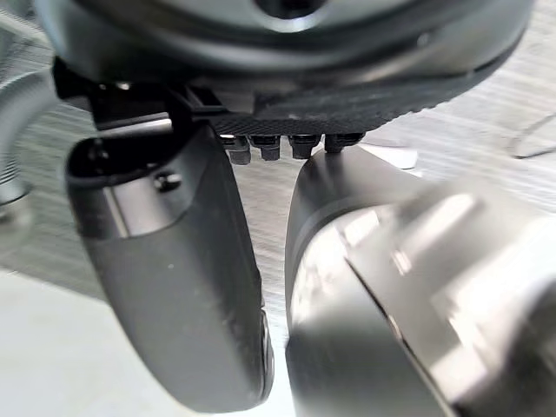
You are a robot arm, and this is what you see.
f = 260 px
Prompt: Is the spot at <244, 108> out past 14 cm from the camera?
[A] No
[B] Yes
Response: [A]

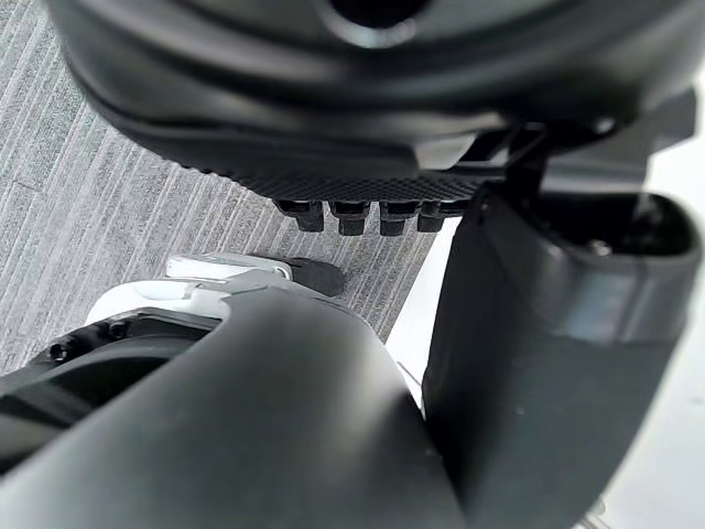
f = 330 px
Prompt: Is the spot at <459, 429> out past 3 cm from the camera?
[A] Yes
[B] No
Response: [A]

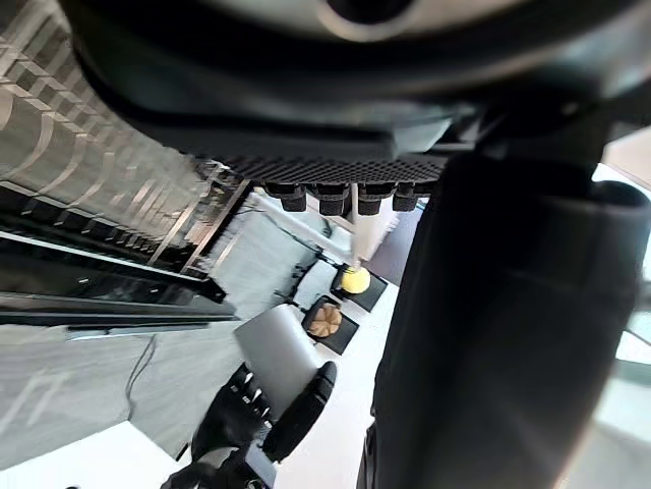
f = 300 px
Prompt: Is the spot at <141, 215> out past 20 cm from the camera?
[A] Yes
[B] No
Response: [A]

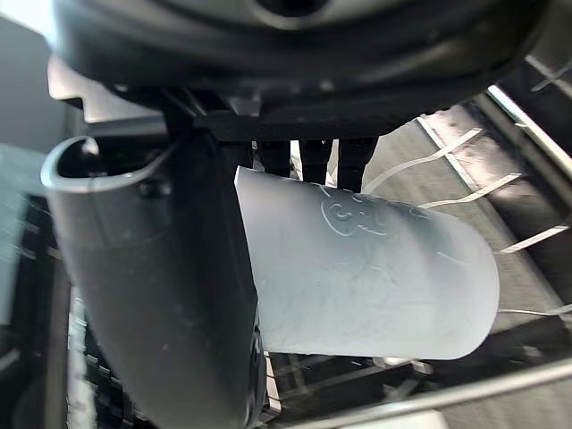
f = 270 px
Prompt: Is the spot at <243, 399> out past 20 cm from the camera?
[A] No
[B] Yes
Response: [A]

